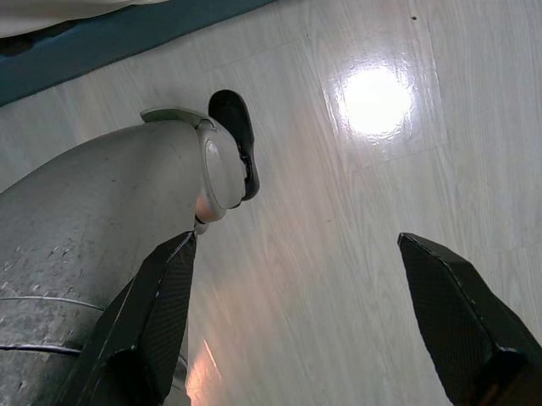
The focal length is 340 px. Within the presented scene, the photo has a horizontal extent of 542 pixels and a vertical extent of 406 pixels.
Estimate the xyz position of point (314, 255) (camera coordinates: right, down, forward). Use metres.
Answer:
(0.081, 0.105, 0.636)

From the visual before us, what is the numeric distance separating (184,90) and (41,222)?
1.658 ft

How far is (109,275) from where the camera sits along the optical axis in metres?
0.107

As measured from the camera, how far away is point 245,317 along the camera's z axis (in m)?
0.679

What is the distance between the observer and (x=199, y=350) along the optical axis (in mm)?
708

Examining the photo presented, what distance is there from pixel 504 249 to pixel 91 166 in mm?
688

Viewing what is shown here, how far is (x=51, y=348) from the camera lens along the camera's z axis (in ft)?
0.269

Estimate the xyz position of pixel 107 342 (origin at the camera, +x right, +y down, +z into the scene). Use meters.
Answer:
(-0.032, 0.028, 0.067)

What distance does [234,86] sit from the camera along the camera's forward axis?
1.872ft

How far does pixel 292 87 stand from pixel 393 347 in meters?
0.522

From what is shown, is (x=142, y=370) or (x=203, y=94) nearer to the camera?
(x=142, y=370)

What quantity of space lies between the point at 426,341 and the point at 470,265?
0.026m

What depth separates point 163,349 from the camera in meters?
0.077

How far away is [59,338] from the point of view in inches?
3.33

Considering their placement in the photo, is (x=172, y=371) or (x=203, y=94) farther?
(x=203, y=94)

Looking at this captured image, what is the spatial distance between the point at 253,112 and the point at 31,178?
0.475 metres

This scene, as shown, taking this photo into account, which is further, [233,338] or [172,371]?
[233,338]

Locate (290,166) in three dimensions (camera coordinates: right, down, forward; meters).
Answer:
(0.034, -0.057, 0.599)

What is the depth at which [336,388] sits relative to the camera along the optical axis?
0.697m

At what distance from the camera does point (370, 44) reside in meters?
0.545

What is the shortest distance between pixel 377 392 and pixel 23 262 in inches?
29.76
